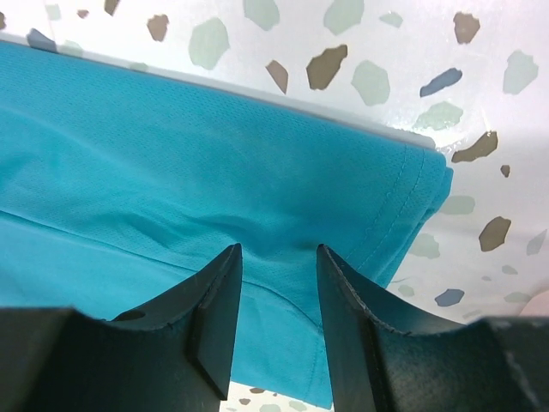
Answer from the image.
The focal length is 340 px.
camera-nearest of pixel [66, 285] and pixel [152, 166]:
pixel [152, 166]
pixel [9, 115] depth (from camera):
6 inches
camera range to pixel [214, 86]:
6 inches
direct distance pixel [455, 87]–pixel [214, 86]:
4 inches
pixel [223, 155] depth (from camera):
6 inches
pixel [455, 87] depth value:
5 inches
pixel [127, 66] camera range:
6 inches
